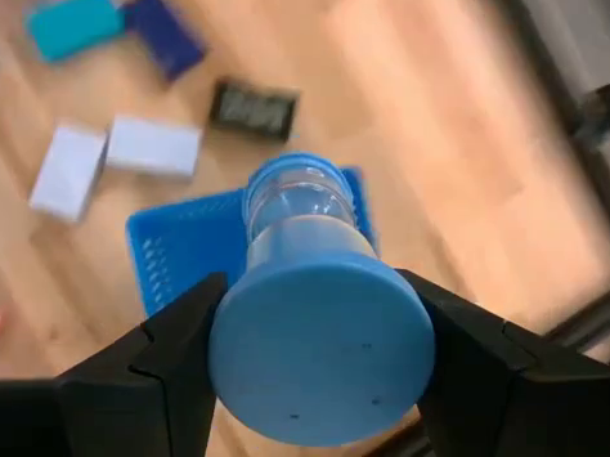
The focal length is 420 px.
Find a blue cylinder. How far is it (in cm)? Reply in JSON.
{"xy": [321, 354], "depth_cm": 7.8}
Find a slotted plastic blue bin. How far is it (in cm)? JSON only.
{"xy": [185, 236], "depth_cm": 31.4}
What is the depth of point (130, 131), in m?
0.30
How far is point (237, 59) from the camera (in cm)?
32.5
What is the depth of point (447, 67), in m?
0.35
